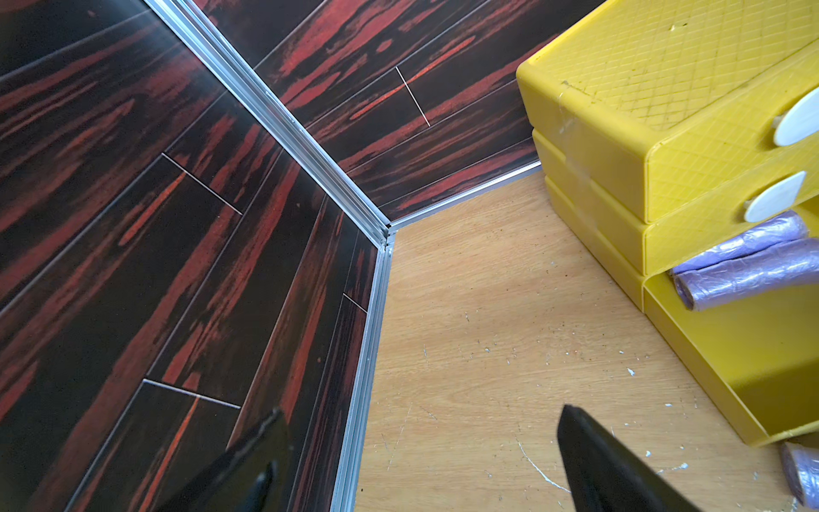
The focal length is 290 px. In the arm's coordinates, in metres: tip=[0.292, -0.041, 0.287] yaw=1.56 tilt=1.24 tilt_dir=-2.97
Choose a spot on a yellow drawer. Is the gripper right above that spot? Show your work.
Yellow drawer: at (658, 91)
Spot straight below the gripper: (559, 493)
Error right in the image ~ 0.162 m
Error up in the image ~ 0.192 m
Image right, in the arm's axes = (cos(yaw), sin(yaw)) = (cos(1.56), sin(1.56)) = (0.011, 1.000)
Image up, in the arm's axes = (-sin(yaw), cos(yaw)) = (-1.000, 0.011)
Move = error right * image right + error up * image up = 0.162 * (0.011, 1.000) + 0.192 * (-1.000, 0.011) = (-0.190, 0.164) m
Goal = tip + move = (0.292, -0.041) + (-0.190, 0.164) = (0.102, 0.123) m
Distance to move = sqrt((-0.190)**2 + 0.164**2) = 0.251 m
Lined up (within 0.02 m)? 0.251 >= 0.02, so no
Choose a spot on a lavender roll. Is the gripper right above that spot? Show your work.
Lavender roll: at (698, 290)
Spot straight below the gripper: (559, 493)
Error right in the image ~ 0.180 m
Error up in the image ~ 0.138 m
Image right, in the arm's axes = (cos(yaw), sin(yaw)) = (cos(1.56), sin(1.56)) = (0.011, 1.000)
Image up, in the arm's axes = (-sin(yaw), cos(yaw)) = (-1.000, 0.011)
Move = error right * image right + error up * image up = 0.180 * (0.011, 1.000) + 0.138 * (-1.000, 0.011) = (-0.136, 0.182) m
Goal = tip + move = (0.292, -0.041) + (-0.136, 0.182) = (0.156, 0.141) m
Distance to move = sqrt((-0.136)**2 + 0.182**2) = 0.227 m
Lined up (within 0.02 m)? 0.227 >= 0.02, so no
